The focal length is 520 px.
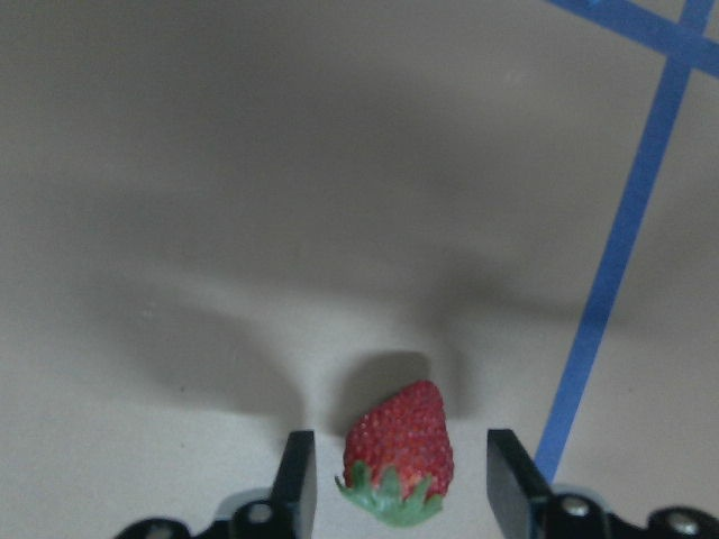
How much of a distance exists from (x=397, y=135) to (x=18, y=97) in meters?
0.094

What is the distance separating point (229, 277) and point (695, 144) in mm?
148

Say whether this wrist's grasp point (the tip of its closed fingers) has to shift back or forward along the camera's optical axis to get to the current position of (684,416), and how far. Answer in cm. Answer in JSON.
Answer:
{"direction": "forward", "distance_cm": 2.0}

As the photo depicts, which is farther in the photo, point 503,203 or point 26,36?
point 503,203

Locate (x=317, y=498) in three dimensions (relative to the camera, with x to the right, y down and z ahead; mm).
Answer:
(-13, 69, 159)

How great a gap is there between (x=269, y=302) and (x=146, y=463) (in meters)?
0.057

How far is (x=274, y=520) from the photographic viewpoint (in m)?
0.108

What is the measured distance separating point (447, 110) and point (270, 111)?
49 mm

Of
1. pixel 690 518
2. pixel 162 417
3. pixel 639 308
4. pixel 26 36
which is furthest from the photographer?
pixel 639 308

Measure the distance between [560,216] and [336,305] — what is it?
0.073 metres

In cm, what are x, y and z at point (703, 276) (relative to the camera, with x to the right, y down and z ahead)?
(11.3, 0.2, 17.1)

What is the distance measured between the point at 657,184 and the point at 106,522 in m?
0.193

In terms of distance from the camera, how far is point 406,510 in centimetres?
13.4

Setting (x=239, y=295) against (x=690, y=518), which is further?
(x=239, y=295)

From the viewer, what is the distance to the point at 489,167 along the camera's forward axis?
15.0cm

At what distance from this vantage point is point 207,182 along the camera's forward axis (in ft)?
0.447

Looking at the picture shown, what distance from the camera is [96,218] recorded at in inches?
5.22

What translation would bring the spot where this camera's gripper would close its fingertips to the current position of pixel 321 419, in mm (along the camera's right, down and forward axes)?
(-24, -14, -6)

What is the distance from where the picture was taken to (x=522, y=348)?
6.42 inches

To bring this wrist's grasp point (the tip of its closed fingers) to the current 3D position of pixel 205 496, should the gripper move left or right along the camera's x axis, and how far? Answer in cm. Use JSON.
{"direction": "left", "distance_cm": 5.8}

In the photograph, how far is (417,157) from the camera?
0.478ft

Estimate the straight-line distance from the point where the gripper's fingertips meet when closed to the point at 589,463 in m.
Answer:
0.067

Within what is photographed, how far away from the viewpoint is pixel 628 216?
0.162 metres

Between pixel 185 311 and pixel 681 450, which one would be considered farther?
pixel 681 450

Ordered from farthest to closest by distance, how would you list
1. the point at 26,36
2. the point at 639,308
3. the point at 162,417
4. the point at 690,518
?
the point at 639,308
the point at 162,417
the point at 26,36
the point at 690,518

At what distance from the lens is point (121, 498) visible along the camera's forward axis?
0.482ft

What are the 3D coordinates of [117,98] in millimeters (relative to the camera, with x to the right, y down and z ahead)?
(-60, -43, 129)
